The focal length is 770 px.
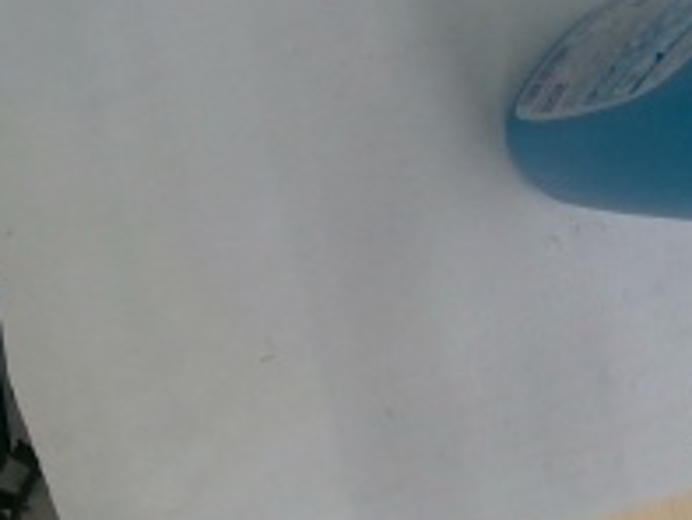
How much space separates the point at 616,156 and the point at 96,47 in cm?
17.9

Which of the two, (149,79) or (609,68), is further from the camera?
(149,79)

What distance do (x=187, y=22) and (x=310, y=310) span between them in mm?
115

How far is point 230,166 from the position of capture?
0.918 feet

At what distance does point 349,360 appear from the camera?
0.969 feet

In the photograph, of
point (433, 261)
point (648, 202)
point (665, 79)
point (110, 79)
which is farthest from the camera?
point (433, 261)

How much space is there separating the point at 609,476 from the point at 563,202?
117mm

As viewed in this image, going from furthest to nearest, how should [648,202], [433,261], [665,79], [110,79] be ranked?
[433,261], [110,79], [648,202], [665,79]

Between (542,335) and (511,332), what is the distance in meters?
0.01

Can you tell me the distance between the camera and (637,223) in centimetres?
30.0

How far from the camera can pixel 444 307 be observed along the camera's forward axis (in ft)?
0.97

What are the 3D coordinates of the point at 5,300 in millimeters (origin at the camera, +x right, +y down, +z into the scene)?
(-129, 15, 277)

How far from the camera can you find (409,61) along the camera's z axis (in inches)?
11.10

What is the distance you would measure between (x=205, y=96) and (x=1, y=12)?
3.11 inches

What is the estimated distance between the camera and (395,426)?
0.30 metres

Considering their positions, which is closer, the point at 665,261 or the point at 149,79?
the point at 149,79

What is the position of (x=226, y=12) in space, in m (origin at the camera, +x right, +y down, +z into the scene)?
(-0.043, -0.089, 0.272)

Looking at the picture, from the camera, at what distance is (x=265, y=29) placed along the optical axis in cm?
27.4

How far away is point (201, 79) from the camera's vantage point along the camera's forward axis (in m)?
0.27

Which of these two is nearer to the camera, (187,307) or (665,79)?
(665,79)

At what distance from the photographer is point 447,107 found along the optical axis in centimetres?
28.6

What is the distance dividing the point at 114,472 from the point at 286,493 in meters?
0.07

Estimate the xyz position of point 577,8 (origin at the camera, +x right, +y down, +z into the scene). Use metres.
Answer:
(0.083, -0.091, 0.286)
